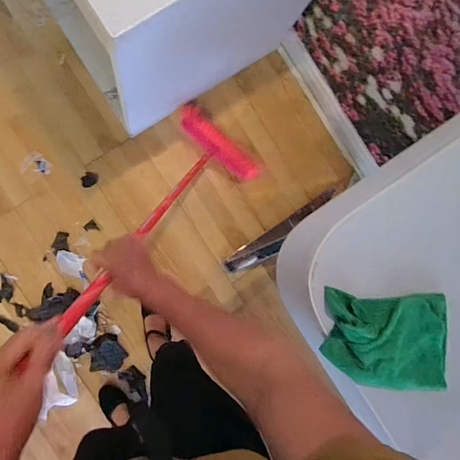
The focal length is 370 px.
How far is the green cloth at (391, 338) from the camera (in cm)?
53.2
